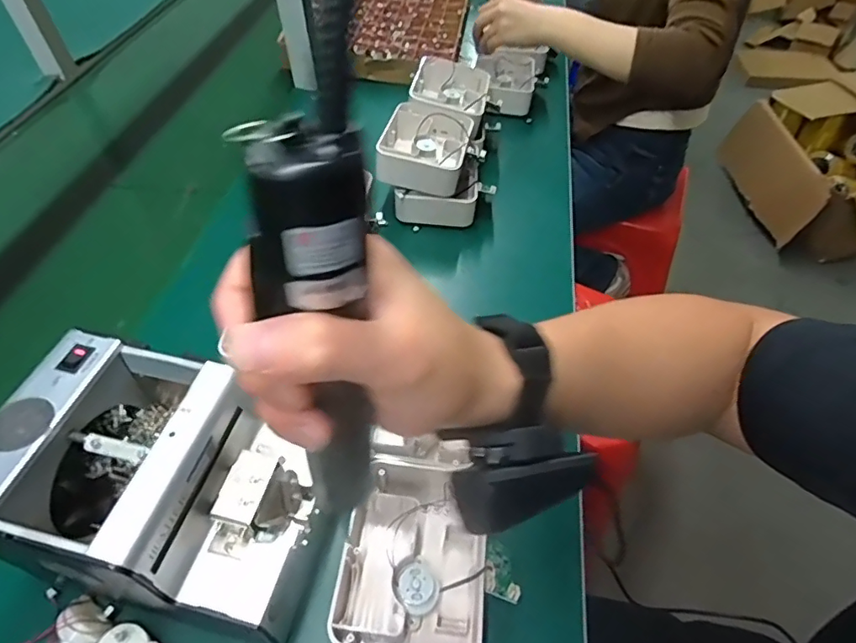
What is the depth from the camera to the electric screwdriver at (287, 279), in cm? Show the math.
Edge pixels: (282, 115), (350, 511)
Physical size parallel to the image plane ~ 16.2 cm
Apparent size = sqrt((350 - 282)**2 + (511 - 115)**2) = 402 px
Focal length ~ 530 px
Depth = focal length * physical size / apparent size = 530 * 16.2 / 402 = 21.4 cm
